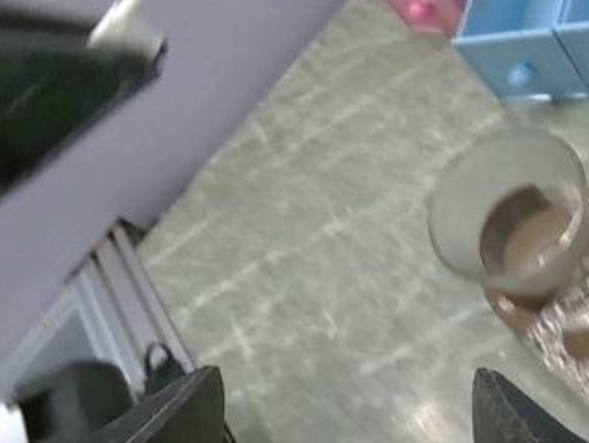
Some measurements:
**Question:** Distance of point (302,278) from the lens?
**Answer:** Approximately 60.5 cm.

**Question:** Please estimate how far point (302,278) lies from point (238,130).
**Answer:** Approximately 20.5 cm.

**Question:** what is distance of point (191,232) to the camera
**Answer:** Approximately 72.3 cm.

